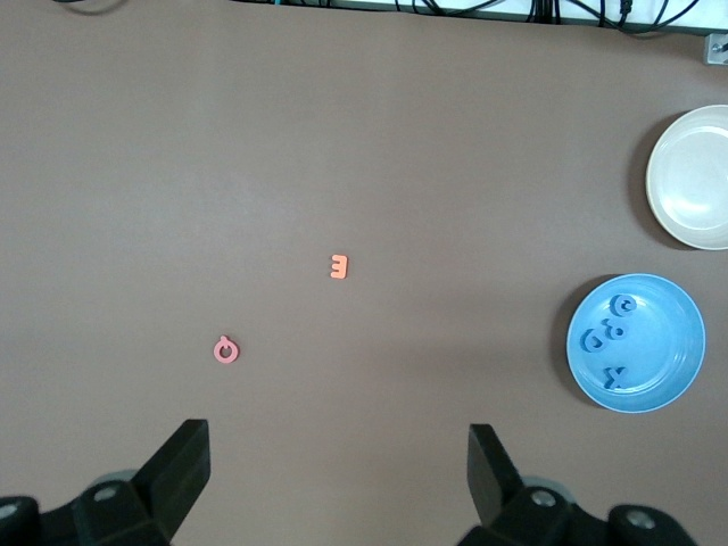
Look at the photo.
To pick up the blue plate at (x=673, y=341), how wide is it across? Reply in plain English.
Measured across, the blue plate at (x=673, y=341) comes to 20.0 cm.
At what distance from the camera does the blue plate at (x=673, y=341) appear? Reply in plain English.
The blue plate at (x=673, y=341) sits 63.4 cm from the camera.
